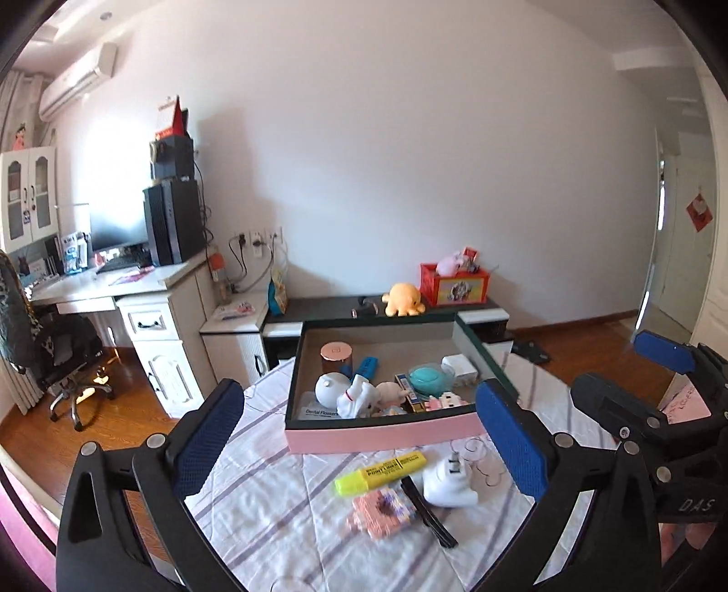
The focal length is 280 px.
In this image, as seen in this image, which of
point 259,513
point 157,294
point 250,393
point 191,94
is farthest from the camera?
point 191,94

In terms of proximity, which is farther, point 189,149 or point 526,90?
point 526,90

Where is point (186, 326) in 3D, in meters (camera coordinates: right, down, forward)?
(-0.720, 0.112, 1.020)

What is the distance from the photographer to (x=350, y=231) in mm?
1420

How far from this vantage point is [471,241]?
1.50m

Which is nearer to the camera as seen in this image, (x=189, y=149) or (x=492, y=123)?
(x=189, y=149)

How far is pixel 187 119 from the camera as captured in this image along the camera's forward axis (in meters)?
0.98

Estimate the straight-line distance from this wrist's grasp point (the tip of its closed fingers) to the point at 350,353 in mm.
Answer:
271

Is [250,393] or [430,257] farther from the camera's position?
[430,257]

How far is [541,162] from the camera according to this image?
134.9 cm

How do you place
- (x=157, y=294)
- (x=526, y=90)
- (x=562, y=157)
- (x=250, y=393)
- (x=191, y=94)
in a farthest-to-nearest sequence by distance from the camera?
(x=562, y=157) → (x=526, y=90) → (x=191, y=94) → (x=157, y=294) → (x=250, y=393)

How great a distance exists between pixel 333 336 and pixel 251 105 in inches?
52.27

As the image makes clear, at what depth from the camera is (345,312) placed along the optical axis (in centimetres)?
135.0

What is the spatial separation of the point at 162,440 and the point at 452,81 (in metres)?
1.76

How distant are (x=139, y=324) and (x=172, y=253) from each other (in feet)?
1.13

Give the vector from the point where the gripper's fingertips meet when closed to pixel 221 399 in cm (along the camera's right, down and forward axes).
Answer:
(-4.9, 0.2, -4.1)

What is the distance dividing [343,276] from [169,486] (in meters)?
1.47

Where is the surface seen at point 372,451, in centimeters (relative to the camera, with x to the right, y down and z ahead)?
(1.8, 18.1, 29.9)

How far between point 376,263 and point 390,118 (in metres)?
0.79

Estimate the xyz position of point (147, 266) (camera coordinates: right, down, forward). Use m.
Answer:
(-1.020, -0.162, 1.073)

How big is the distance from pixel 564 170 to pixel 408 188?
1.19 m

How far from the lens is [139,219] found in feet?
3.60

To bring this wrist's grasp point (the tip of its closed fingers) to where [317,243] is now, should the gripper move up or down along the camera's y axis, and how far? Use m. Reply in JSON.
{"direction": "up", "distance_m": 0.323}

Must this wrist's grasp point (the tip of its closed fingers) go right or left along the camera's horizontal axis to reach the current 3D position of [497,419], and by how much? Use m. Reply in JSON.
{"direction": "right", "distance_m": 0.051}

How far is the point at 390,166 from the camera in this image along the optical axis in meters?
1.31

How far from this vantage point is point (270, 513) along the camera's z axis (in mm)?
213

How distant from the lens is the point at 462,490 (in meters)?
0.20
